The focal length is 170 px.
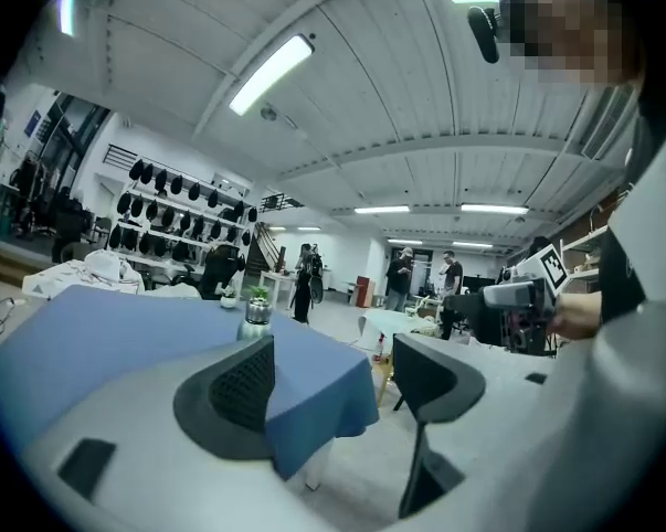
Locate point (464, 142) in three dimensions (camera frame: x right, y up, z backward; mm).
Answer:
(1558, 1434, -1352)

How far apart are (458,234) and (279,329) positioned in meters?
5.75

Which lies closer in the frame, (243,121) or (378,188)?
(243,121)

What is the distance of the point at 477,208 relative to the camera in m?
2.22

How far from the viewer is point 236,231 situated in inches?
100.74

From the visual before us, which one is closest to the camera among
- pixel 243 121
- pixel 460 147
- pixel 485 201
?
pixel 460 147

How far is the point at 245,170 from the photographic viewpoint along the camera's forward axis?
2778 millimetres

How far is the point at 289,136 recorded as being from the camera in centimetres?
210.2

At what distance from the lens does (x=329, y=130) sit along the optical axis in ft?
6.22

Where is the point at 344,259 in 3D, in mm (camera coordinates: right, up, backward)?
(375, 205, -5610)

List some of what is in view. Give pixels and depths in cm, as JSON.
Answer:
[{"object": "bottle", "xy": [255, 319], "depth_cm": 29.6}]

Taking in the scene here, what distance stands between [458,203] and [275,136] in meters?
3.76

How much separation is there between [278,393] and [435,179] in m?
3.35

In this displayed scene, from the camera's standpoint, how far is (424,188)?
108.85 inches

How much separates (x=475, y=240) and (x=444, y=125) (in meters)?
4.21

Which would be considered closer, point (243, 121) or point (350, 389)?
point (350, 389)

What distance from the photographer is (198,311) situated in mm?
472

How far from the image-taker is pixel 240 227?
246.7 cm
